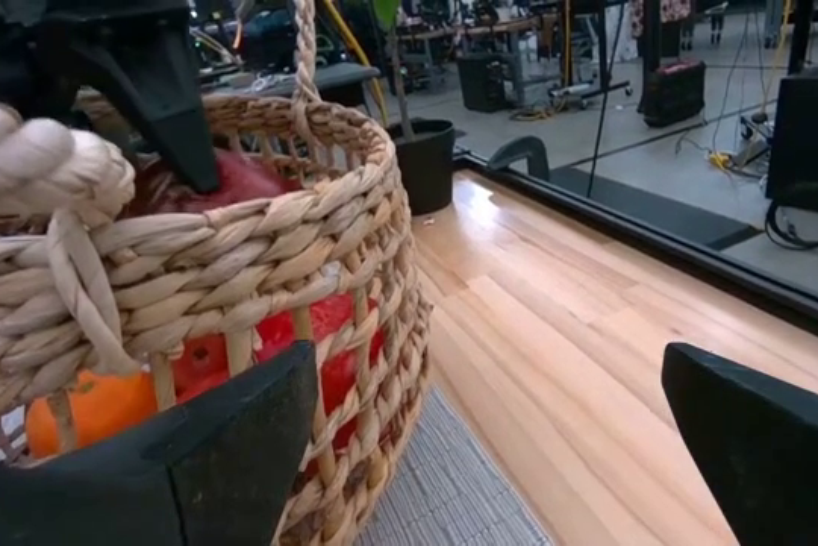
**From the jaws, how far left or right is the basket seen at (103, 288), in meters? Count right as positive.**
-0.089

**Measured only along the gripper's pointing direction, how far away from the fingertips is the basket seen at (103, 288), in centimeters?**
0.5

